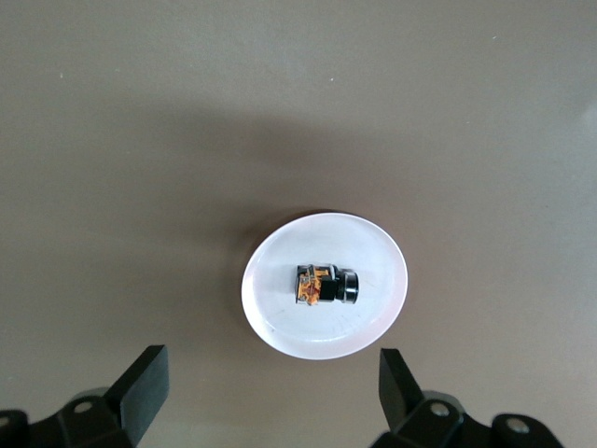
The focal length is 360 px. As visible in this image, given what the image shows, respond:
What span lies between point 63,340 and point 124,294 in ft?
0.307

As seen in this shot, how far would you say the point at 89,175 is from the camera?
1.134 ft

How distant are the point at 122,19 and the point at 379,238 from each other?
0.316m

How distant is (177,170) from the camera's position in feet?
1.157

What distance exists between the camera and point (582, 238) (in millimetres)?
431

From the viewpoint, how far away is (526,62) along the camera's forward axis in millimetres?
352

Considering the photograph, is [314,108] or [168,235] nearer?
[314,108]

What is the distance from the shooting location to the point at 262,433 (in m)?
0.487

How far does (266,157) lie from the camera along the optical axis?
0.358 m

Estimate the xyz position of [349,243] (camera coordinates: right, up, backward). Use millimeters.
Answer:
(53, -19, -397)

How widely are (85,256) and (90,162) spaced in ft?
0.328

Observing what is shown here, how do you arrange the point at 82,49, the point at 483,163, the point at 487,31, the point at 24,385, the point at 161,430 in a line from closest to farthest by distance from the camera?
the point at 82,49
the point at 487,31
the point at 483,163
the point at 24,385
the point at 161,430

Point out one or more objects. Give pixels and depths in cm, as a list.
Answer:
- orange switch [326, 283]: 38.2 cm

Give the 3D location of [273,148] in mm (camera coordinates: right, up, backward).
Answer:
(-27, 76, -356)

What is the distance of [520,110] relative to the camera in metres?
0.368

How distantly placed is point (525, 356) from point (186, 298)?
454 millimetres

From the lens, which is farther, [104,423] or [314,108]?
[314,108]

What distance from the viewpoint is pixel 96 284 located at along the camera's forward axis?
38.5 centimetres
